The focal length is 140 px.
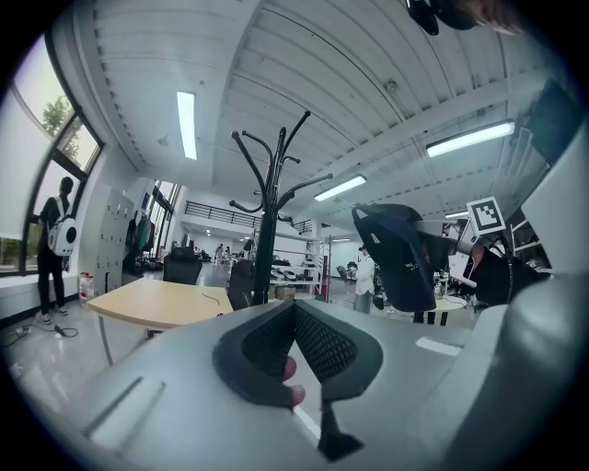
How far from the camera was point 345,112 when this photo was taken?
1242 mm

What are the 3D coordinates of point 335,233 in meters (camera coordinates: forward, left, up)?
(4.570, -1.403, 0.054)

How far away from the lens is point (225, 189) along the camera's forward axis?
10.737ft

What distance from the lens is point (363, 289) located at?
2.16 m

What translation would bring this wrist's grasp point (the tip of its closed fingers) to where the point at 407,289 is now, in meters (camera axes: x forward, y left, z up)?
(0.178, -0.286, -0.088)

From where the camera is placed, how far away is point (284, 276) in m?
3.46

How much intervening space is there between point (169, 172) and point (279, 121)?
2.81 meters

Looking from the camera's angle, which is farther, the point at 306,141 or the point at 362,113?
the point at 306,141

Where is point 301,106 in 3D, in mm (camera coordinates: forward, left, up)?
(1242, -86, 1467)

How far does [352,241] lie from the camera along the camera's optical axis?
4.63m

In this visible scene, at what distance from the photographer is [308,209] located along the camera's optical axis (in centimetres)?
411.0

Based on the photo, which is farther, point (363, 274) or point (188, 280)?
point (363, 274)

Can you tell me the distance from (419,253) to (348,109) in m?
1.79

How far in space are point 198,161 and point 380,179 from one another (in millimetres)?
3520

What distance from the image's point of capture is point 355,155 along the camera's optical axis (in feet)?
5.95

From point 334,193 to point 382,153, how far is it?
1072mm

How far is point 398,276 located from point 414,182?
311.0cm

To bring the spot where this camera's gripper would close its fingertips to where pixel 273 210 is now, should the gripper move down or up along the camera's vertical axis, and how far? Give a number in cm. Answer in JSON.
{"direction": "up", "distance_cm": 12.9}

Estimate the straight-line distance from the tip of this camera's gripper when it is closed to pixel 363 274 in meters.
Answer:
2.44

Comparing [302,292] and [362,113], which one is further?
[302,292]

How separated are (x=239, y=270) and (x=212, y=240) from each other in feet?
14.56

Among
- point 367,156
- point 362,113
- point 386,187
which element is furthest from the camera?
point 386,187

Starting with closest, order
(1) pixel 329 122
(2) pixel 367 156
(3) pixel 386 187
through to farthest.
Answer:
(1) pixel 329 122 < (2) pixel 367 156 < (3) pixel 386 187

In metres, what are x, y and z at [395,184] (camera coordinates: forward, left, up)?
(2.408, -2.098, 1.046)

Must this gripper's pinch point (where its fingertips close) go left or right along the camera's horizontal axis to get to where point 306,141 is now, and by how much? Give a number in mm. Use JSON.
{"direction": "right", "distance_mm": 167}

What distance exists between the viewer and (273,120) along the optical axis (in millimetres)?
1456

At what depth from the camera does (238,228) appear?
15.922 feet
